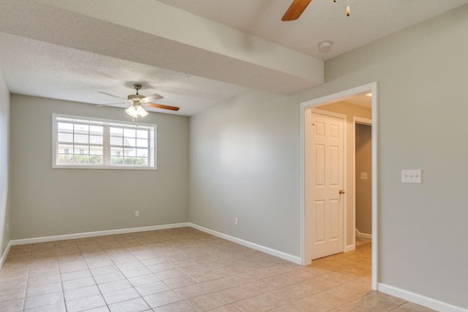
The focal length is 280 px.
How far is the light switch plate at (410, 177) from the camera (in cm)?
273.2
